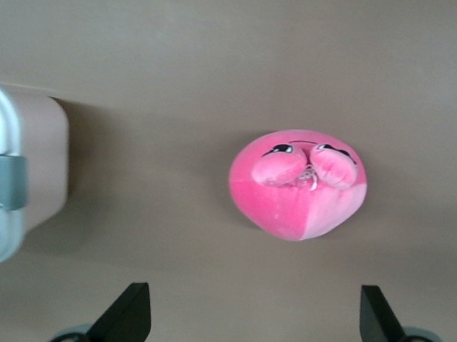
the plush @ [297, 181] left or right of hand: right
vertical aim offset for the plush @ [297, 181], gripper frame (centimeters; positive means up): 1.3
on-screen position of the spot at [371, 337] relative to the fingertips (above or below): below
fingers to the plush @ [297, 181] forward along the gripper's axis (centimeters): 23.6
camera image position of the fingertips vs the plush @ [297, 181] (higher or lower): lower
